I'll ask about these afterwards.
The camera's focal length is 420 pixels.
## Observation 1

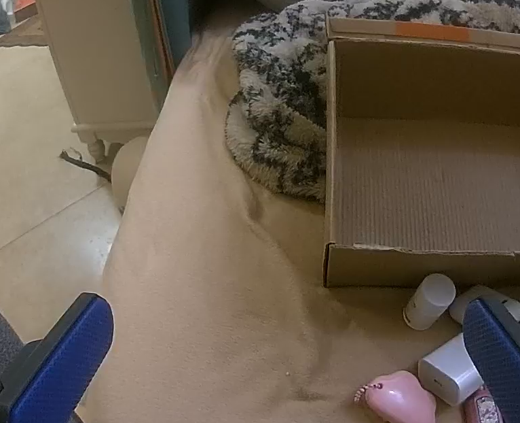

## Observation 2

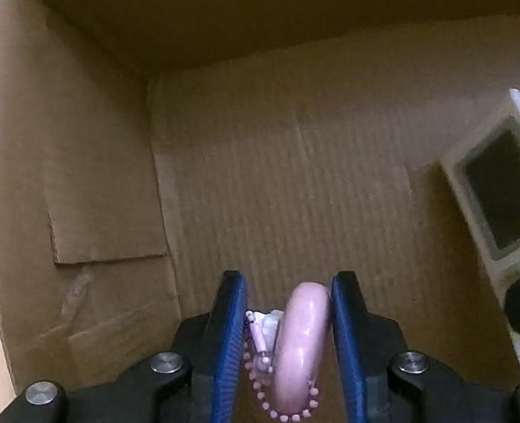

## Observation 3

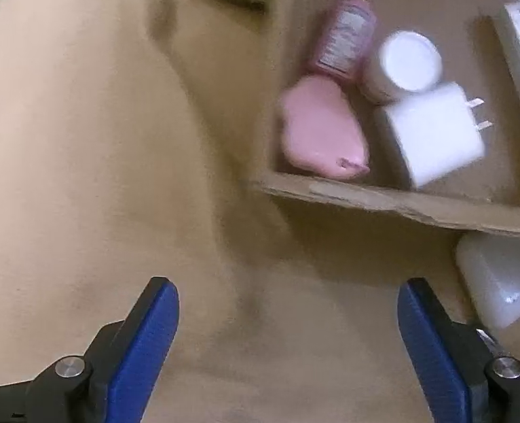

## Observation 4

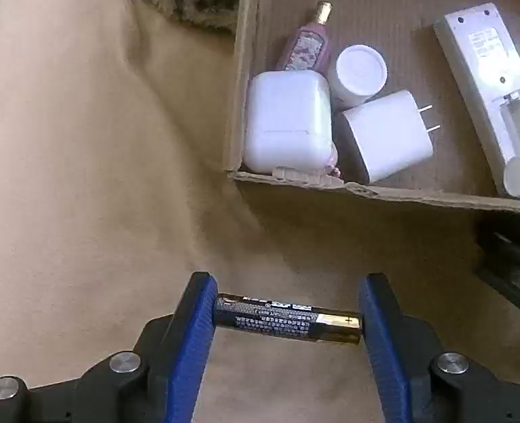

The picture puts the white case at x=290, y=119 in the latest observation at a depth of 8in.
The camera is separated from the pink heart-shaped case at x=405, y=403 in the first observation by 9in.
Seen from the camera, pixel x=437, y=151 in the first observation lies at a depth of 15in.
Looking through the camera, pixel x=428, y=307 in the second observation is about 6in away.
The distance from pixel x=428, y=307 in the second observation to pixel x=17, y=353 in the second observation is 6in.
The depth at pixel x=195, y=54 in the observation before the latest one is 8in.
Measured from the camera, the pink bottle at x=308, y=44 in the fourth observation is 9in away.
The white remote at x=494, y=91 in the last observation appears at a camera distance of 9in.
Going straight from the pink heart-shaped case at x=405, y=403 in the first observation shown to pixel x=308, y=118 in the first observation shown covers 11in.
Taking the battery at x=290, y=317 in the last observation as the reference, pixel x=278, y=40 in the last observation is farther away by 5in.
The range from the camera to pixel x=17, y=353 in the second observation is 3in.
